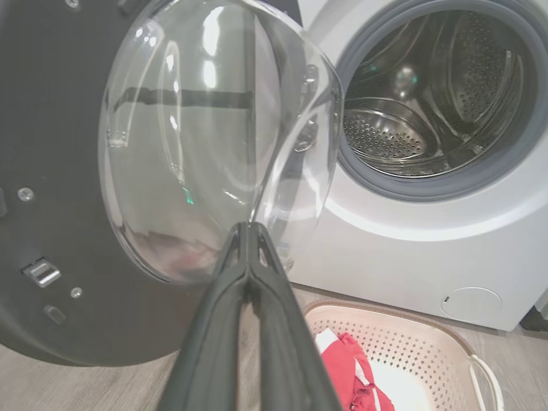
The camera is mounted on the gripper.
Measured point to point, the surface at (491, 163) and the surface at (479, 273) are 9.2 inches apart.
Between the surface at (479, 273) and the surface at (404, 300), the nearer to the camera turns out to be the surface at (479, 273).
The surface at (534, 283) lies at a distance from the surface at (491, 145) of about 11.7 inches.
